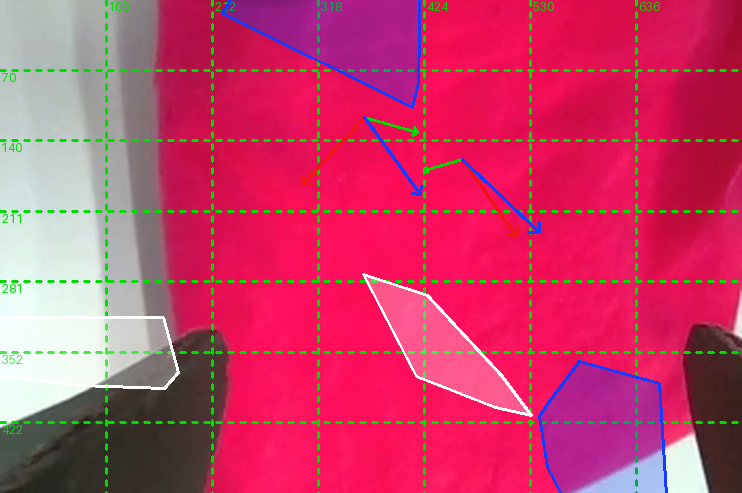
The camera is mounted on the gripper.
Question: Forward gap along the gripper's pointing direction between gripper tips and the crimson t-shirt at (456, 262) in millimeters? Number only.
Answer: 76

